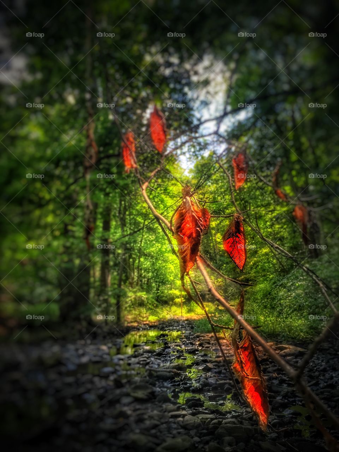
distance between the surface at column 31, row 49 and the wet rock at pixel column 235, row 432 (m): 1.8
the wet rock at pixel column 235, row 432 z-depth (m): 1.4
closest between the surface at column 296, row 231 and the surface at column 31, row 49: surface at column 31, row 49
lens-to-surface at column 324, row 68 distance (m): 1.5
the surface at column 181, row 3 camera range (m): 1.6
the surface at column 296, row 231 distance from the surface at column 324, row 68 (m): 0.8
